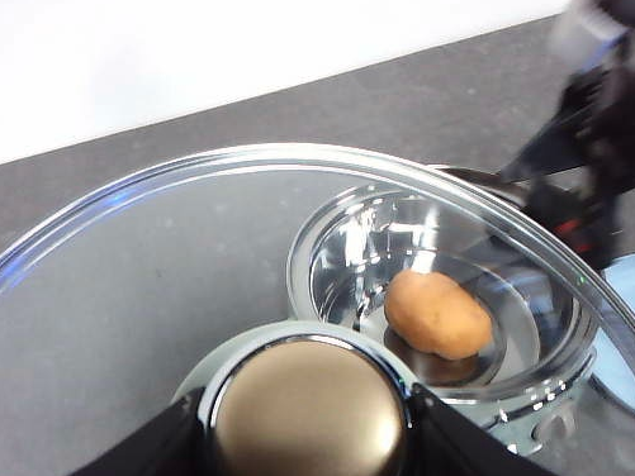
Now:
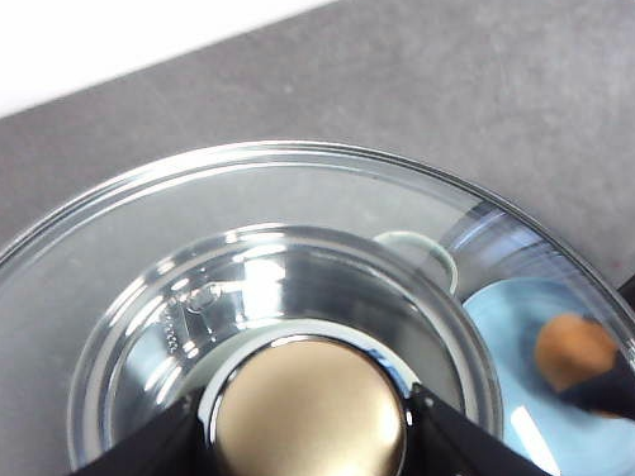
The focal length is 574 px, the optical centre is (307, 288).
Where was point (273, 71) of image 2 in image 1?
[460, 77]
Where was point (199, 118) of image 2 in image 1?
[392, 109]
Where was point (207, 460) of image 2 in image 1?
on the gripper
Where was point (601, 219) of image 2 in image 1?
out of view
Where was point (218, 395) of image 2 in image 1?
moved
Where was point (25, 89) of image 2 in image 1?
[265, 79]
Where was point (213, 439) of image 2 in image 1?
moved
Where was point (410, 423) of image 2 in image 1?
moved
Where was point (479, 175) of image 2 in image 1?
out of view
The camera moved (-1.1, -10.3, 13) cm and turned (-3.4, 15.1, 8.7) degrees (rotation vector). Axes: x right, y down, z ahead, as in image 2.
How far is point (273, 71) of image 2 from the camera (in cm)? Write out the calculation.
Match in image 1: (460, 77)
Lens distortion: small
Corrected for the turn = (460, 77) rotated by (3.4, -15.1, -8.7) degrees = (272, 34)
Disparity in y = 34 - 71 = -37 px
Pixels from centre = 34 - 288 = -254 px
Depth = (focal length · move down - pixels from centre · move ahead) / disparity = (574 · (-10.3) - (-254) · 13) / (-37) = (-5912.2 - (-3302)) / (-37) = -2610.2 / (-37) = 70.5 cm
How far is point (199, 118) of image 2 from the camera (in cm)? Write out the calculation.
Match in image 1: (392, 109)
Lens distortion: small
Corrected for the turn = (392, 109) rotated by (3.4, -15.1, -8.7) degrees = (209, 71)
Disparity in y = 71 - 118 = -47 px
Pixels from centre = 71 - 288 = -217 px
Depth = (focal length · move down - pixels from centre · move ahead) / disparity = (574 · (-10.3) - (-217) · 13) / (-47) = (-5912.2 - (-2821)) / (-47) = -3091.2 / (-47) = 65.8 cm
